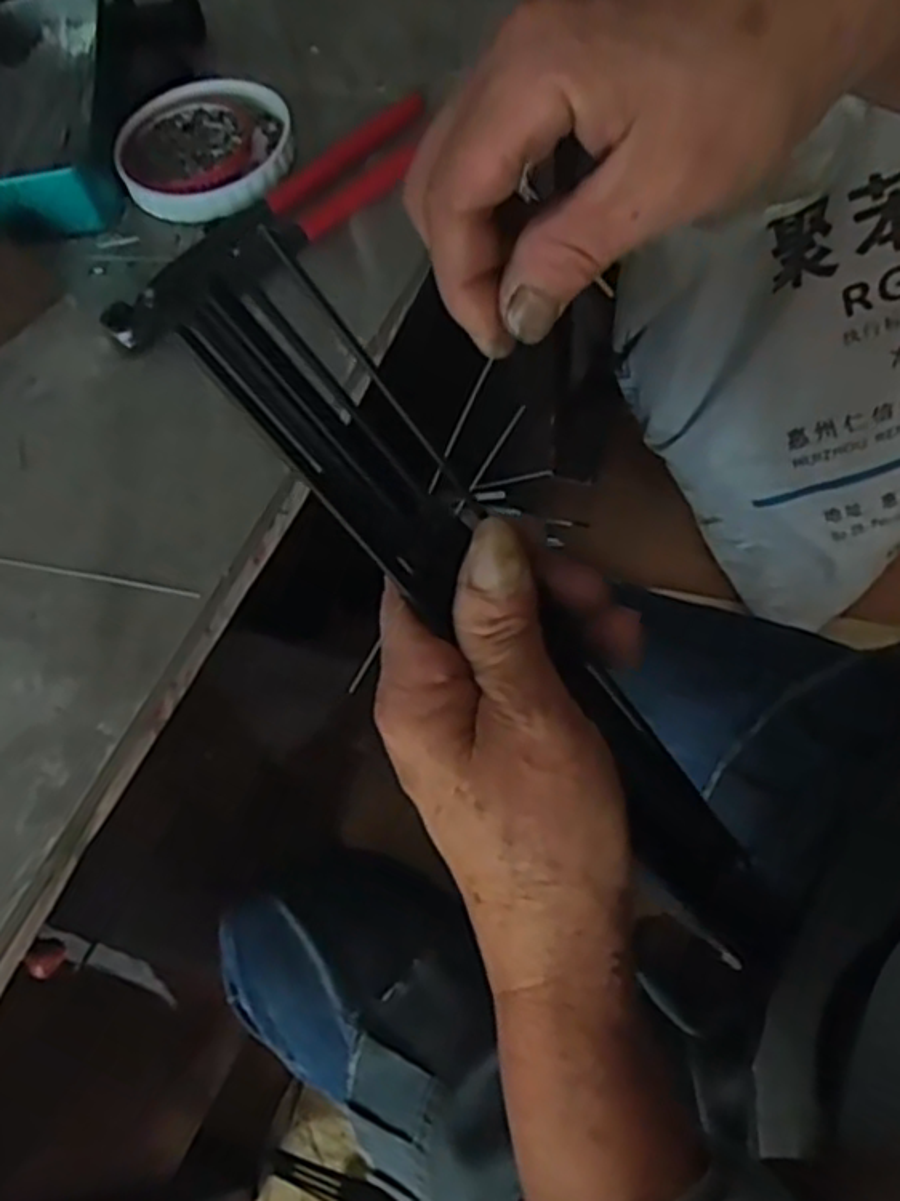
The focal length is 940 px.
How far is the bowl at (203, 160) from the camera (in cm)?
47.9
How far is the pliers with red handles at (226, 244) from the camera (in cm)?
44.8
